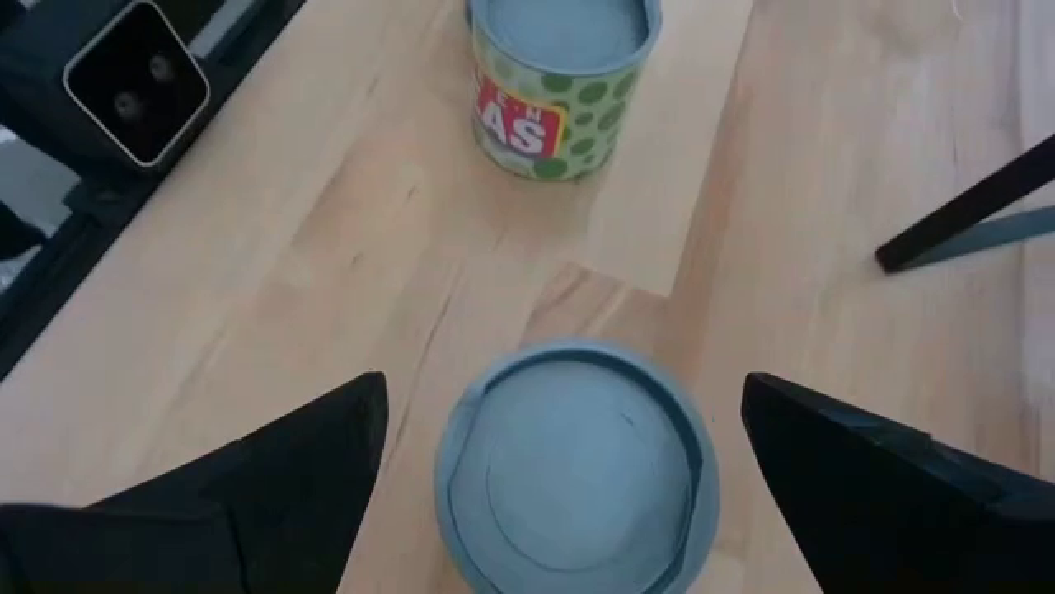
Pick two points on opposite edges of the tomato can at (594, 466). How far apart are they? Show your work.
Physical span ~ 6.4 cm
Edges: (436, 466), (717, 466)
Apparent span = 717 - 436 = 281 px
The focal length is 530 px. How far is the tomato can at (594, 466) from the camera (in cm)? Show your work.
Depth = focal length * physical span / apparent span = 530 * 6.4 / 281 = 12.1 cm
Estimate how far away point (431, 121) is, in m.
0.224
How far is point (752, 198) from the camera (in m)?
0.223
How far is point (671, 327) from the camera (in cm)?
19.7
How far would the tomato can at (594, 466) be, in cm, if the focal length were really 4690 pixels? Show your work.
Depth = focal length * physical span / apparent span = 4690 * 6.4 / 281 = 106.8 cm
